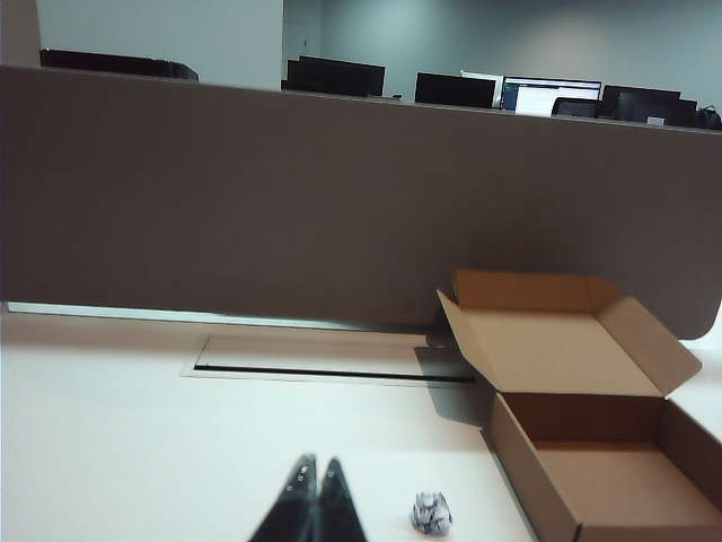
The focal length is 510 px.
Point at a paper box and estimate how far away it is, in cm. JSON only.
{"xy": [605, 462], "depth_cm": 55.6}
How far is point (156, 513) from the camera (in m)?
0.441
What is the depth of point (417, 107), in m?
0.671
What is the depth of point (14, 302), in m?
0.757
